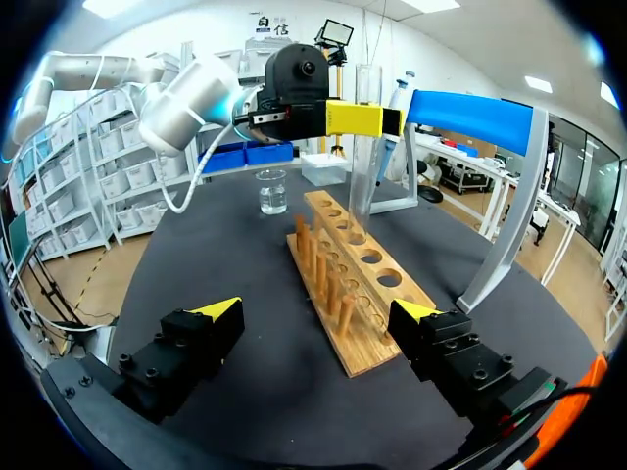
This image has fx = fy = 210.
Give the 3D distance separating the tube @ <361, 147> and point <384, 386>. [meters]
Around 0.217 m, point to point.
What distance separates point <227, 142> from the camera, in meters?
Approximately 1.993 m.
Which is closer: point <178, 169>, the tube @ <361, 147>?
The tube @ <361, 147>, by the look of it.
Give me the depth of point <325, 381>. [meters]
Around 0.158 m.
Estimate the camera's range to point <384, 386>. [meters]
The depth is 0.147 m.
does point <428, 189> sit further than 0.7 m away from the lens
yes
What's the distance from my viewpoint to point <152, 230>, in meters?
The depth is 1.607 m.
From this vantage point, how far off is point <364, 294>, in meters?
Approximately 0.236 m.
